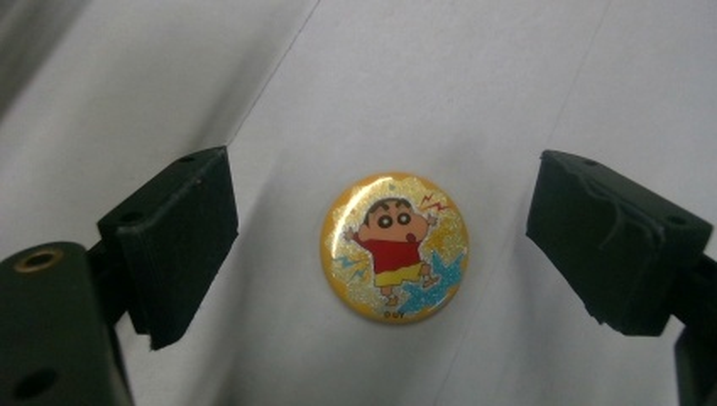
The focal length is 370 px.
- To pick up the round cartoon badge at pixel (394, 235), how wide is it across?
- Looks like 4.3 cm.
